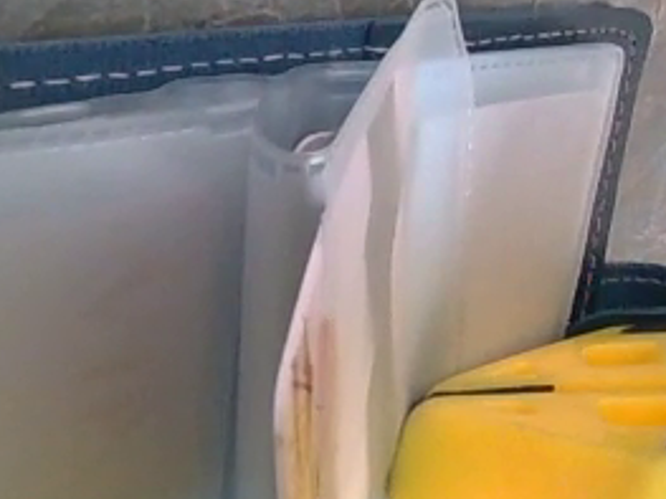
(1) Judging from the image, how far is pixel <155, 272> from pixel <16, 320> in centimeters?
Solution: 1.5
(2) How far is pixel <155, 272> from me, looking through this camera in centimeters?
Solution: 9.7
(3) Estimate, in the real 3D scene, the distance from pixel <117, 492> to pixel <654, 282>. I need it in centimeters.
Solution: 10.4
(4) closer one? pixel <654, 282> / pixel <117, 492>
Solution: pixel <117, 492>
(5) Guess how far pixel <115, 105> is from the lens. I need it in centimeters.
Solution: 8.7
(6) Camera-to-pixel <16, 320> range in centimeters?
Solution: 8.7
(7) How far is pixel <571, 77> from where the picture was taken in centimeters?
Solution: 13.7
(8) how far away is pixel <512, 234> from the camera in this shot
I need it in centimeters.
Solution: 13.7
